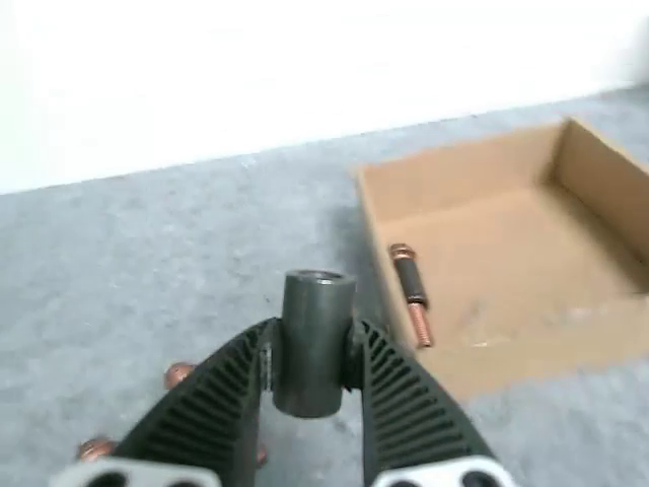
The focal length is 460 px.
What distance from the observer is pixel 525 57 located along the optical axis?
16.36 inches

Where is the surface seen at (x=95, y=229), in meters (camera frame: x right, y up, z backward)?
(-0.216, 0.013, -0.413)

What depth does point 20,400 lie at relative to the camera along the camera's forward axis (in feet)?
0.895

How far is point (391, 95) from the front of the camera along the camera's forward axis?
435 mm

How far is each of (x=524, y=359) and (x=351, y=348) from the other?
127mm

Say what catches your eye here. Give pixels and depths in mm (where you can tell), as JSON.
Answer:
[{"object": "black sleeve", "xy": [408, 289]}, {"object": "dark grey cylindrical sleeve", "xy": [319, 305], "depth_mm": 109}]

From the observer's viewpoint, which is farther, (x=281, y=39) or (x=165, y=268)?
(x=281, y=39)

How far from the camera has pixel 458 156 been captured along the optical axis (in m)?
0.309

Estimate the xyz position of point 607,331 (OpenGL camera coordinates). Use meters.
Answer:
(0.119, -0.038, -0.201)

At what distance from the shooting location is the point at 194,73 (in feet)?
1.378

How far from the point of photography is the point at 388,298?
0.748 ft

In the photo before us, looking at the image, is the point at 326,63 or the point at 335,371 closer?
the point at 335,371

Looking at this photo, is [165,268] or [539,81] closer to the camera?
[165,268]

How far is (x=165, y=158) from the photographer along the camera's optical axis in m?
0.473

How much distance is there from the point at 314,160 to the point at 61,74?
244 millimetres

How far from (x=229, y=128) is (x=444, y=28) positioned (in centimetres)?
21.9

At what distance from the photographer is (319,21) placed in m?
0.395

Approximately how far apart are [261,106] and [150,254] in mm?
176
